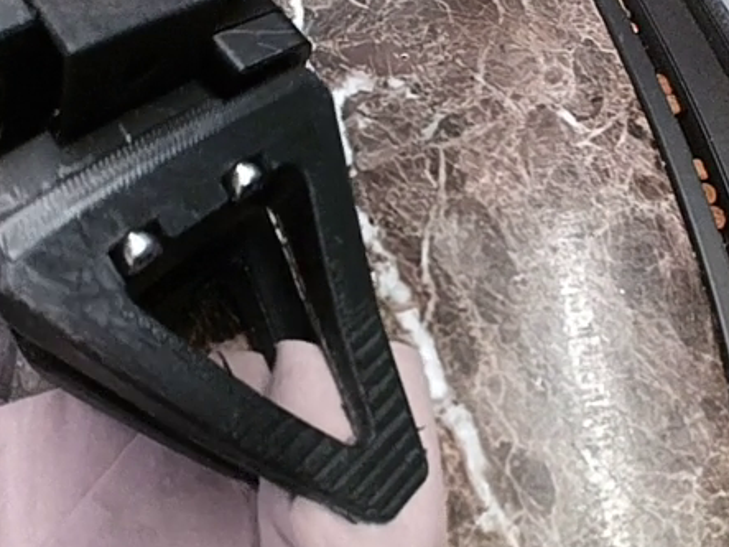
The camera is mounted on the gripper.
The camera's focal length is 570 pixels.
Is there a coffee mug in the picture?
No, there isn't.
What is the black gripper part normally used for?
It is used to grasp and hold objects.
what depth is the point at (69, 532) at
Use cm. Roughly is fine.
~12 cm.
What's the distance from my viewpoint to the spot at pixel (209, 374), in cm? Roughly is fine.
~8 cm.
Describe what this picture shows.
A black gripper part with a triangular opening is next to something pale pink, over a shiny brown marble-patterned surface with white veins.
